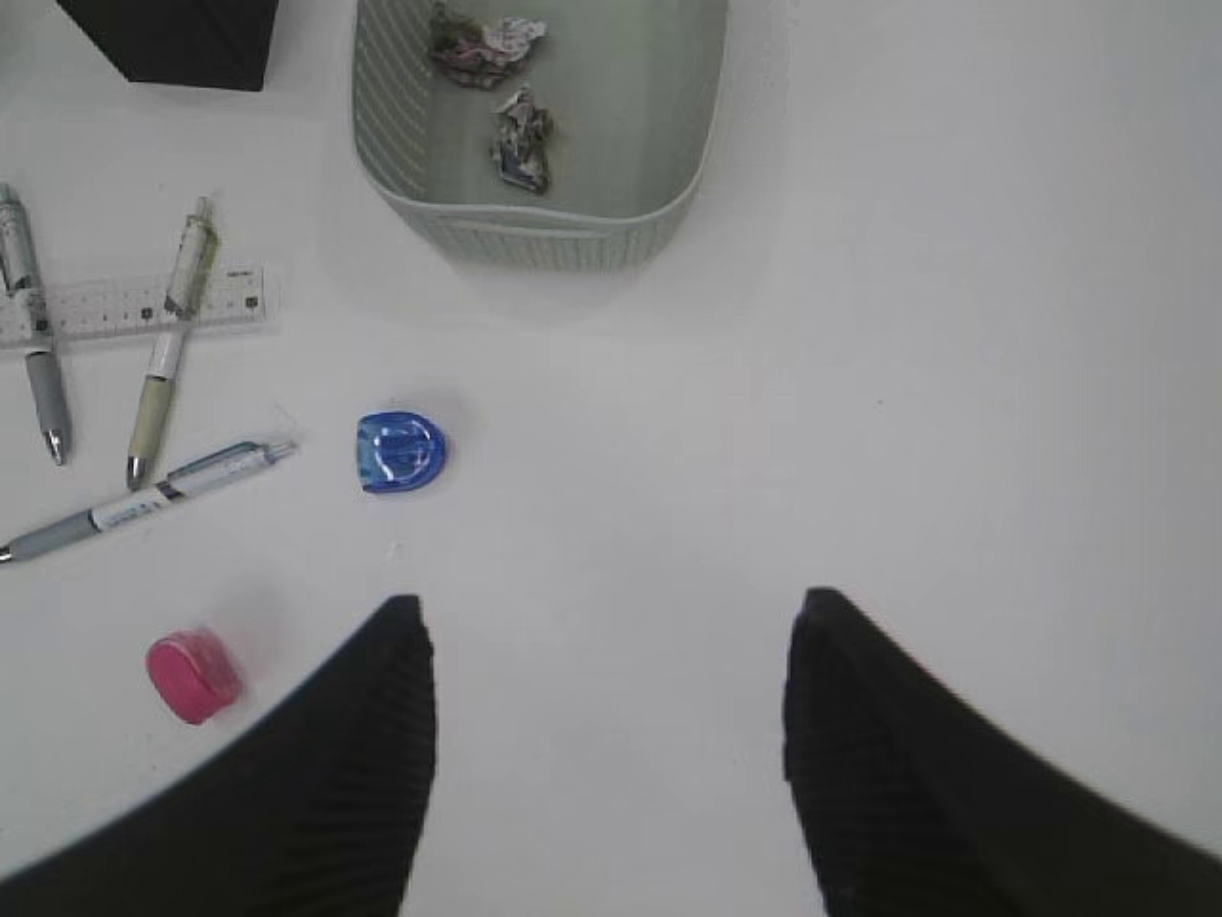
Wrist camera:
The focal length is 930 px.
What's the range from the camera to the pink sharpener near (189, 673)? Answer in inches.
15.7 inches
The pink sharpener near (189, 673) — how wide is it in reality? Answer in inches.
1.6 inches
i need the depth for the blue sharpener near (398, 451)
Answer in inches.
17.2 inches
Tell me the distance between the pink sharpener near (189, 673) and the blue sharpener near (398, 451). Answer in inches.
5.0 inches
